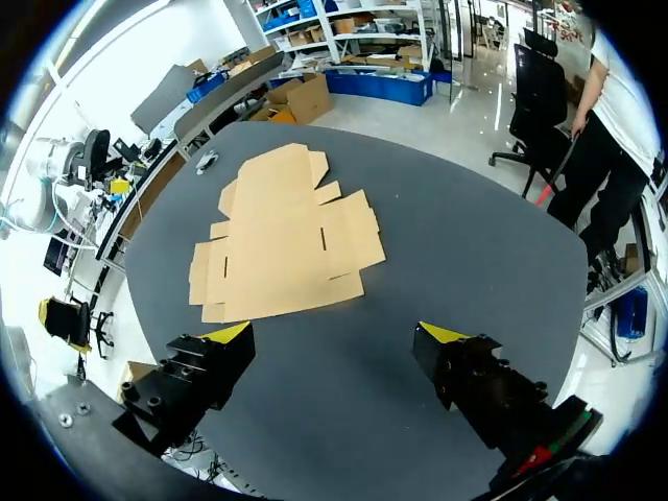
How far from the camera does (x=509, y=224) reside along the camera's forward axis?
0.921ft

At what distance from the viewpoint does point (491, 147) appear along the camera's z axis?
1.25 meters

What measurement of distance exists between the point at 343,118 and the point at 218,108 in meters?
1.16

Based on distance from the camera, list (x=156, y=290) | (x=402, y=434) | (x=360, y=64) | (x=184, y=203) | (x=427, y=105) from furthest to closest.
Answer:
(x=360, y=64) → (x=427, y=105) → (x=184, y=203) → (x=156, y=290) → (x=402, y=434)

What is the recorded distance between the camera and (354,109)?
180.7 centimetres

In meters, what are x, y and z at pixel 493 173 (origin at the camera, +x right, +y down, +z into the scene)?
(1.063, -0.525, 1.149)

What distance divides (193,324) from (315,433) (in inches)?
11.44

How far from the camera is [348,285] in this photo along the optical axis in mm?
306

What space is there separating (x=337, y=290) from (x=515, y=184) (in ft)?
4.98

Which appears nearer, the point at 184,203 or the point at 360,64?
the point at 184,203

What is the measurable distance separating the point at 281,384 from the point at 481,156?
1.73 metres

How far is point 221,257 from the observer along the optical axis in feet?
1.27

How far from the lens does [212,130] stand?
77.86 inches

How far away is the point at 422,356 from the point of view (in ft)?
0.30

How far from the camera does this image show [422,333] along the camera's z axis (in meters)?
0.09

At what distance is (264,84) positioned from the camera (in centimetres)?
174.9

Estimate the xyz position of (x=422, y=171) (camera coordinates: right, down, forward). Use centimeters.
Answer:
(15.9, -14.7, 36.8)

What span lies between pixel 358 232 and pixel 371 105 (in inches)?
79.22

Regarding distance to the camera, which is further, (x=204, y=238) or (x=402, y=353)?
(x=204, y=238)

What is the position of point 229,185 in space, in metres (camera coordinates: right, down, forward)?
(-0.269, -0.165, 0.489)

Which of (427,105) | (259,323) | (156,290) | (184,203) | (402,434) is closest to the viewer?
(402,434)

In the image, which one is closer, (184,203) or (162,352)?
(162,352)

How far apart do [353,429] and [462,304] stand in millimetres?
221
